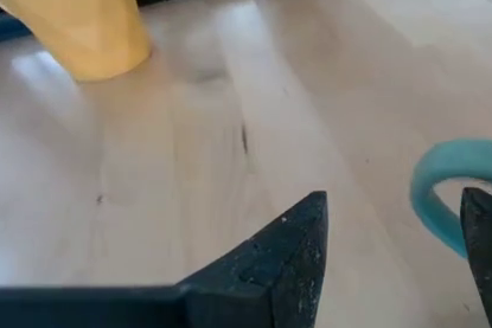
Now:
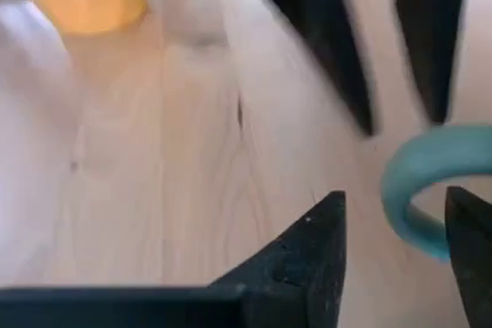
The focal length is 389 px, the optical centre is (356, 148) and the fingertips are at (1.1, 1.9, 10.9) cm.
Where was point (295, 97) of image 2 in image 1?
[294, 120]
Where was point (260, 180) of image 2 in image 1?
[267, 197]
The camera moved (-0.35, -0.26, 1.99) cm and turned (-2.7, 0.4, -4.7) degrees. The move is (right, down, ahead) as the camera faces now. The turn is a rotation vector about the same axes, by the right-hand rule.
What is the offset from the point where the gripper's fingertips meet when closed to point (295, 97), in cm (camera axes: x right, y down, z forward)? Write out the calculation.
Match in image 1: (294, 120)
Lens distortion: small
Corrected for the turn = (294, 120) rotated by (2.7, -0.4, 4.7) degrees = (294, 96)
Disparity in x = 294 - 295 = -1 px, too small to triangulate
Depth ~ 23.1 cm
Right of the camera = (x - centre x) * depth / focal length = (295 - 356) * 23.1 / 389 = -3.6 cm
Down from the camera = (y - centre y) * depth / focal length = (97 - 148) * 23.1 / 389 = -3.0 cm
Offset = (right, down, depth) - fingertips = (-3.6, -3.0, 23.1) - (1.1, 1.9, 10.9) = (-4.7, -4.9, 12.2) cm
Would closing now pinch that exact spot? no
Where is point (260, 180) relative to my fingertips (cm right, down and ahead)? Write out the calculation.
Match in image 1: (267, 197)
Lens distortion: small
Corrected for the turn = (267, 197) rotated by (2.7, -0.4, 4.7) degrees = (262, 171)
Disparity in y = 171 - 180 = -9 px, too small to triangulate
Depth ~ 18.7 cm
Right of the camera = (x - centre x) * depth / focal length = (260 - 356) * 18.7 / 389 = -4.6 cm
Down from the camera = (y - centre y) * depth / focal length = (180 - 148) * 18.7 / 389 = 1.5 cm
Offset = (right, down, depth) - fingertips = (-4.6, 1.5, 18.7) - (1.1, 1.9, 10.9) = (-5.7, -0.4, 7.8) cm
Would closing now pinch that exact spot? no
